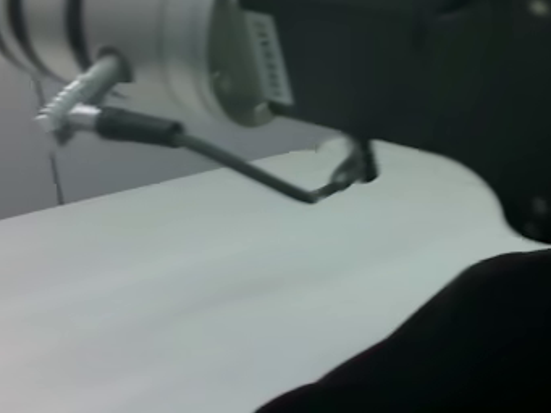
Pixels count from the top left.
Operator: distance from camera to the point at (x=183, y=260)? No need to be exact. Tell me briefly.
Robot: The point at (x=183, y=260) sits about 61 cm away.
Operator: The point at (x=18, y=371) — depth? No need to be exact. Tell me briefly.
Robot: Roughly 48 cm from the viewpoint.
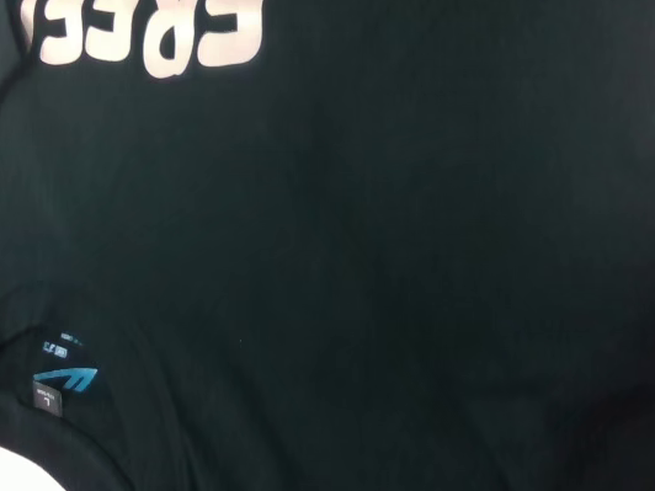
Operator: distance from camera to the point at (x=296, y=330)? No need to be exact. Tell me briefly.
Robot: The point at (x=296, y=330) sits about 26 cm away.
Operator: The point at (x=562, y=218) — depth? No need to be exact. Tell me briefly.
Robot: Roughly 21 cm from the viewpoint.
